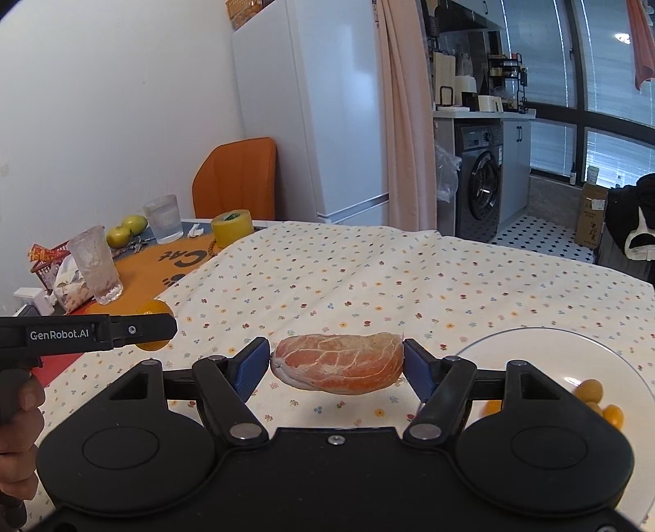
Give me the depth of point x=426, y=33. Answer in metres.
approx. 1.17 m
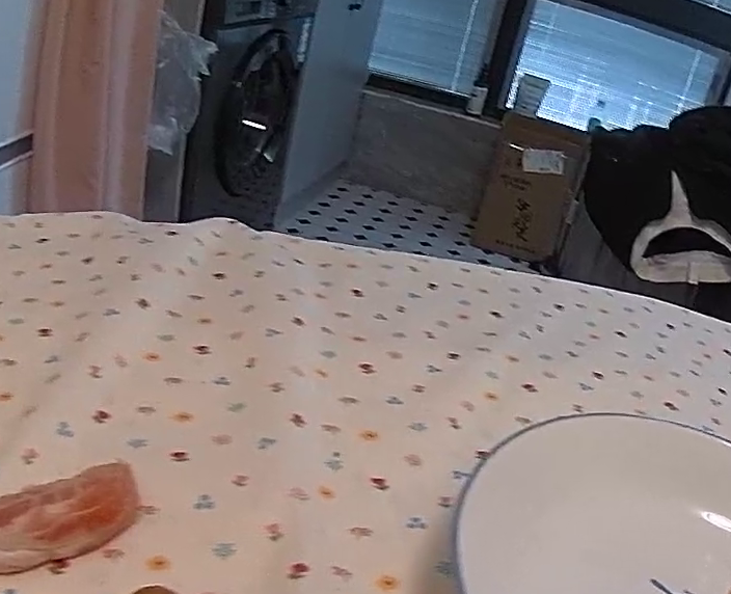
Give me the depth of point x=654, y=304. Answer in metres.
approx. 0.56 m
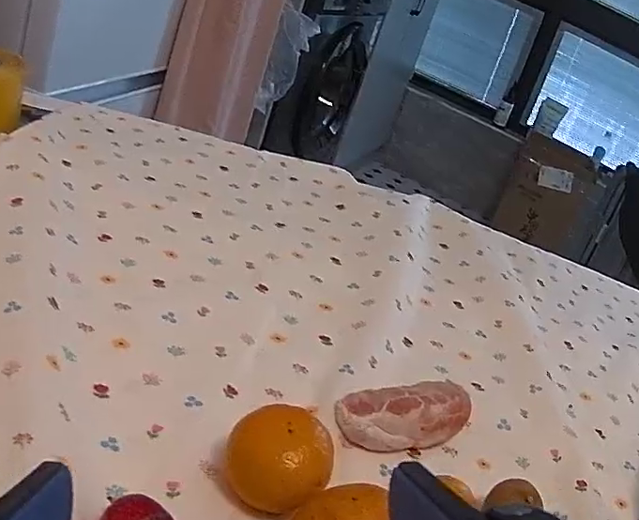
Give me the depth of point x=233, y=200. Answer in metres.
approx. 0.46 m
